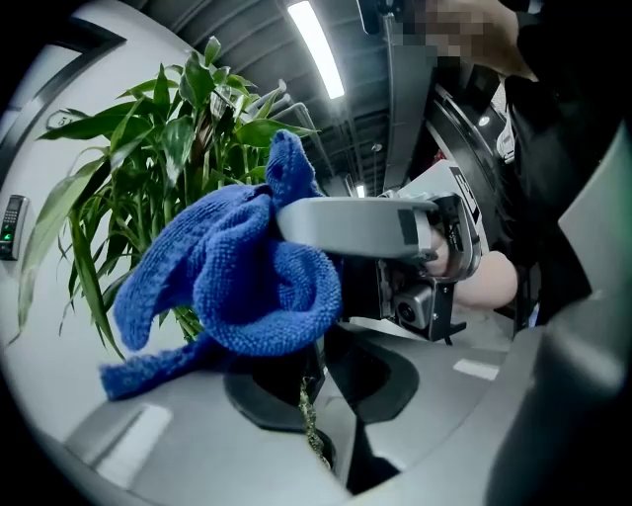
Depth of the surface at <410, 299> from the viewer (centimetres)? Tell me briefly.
The surface at <410, 299> sits 11.4 cm from the camera.
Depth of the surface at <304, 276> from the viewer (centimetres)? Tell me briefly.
The surface at <304, 276> sits 6.8 cm from the camera.
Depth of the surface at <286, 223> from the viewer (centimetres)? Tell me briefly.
The surface at <286, 223> sits 7.9 cm from the camera.
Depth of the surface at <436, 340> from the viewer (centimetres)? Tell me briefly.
The surface at <436, 340> sits 10.4 cm from the camera.
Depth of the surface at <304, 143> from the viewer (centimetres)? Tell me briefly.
The surface at <304, 143> sits 231.6 cm from the camera.
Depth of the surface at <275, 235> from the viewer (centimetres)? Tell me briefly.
The surface at <275, 235> sits 8.1 cm from the camera.
